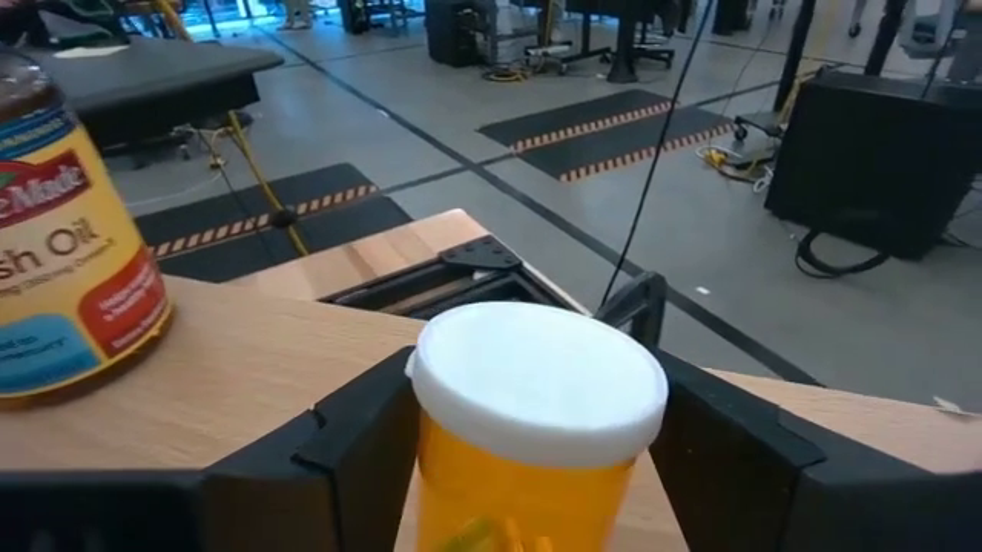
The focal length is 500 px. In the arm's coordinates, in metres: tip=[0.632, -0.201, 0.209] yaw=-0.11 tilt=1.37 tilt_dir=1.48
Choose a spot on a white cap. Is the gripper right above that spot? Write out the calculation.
White cap: at (537, 382)
Spot straight below the gripper: (539, 509)
Offset right in the image ≈ -0.001 m
Offset up in the image ≈ -0.024 m (measured in the arm's xy plane; from this camera angle, the point appears above the landing spot)
Image right, in the arm's axes = (cos(yaw), sin(yaw)) = (cos(-0.11), sin(-0.11)) = (0.994, -0.110)
Image up, in the arm's axes = (-sin(yaw), cos(yaw)) = (0.110, 0.994)
Move = offset right · image right + offset up · image up = -0.001 · (0.994, -0.110) + (-0.024) · (0.110, 0.994) = (-0.004, -0.024) m
Target = tip + move = (0.632, -0.201) + (-0.004, -0.024) = (0.628, -0.225) m
Distance to move = √((-0.004)² + (-0.024)²) = 0.024 m
Lined up (within 0.02 m)? 0.024 ≥ 0.02, so no
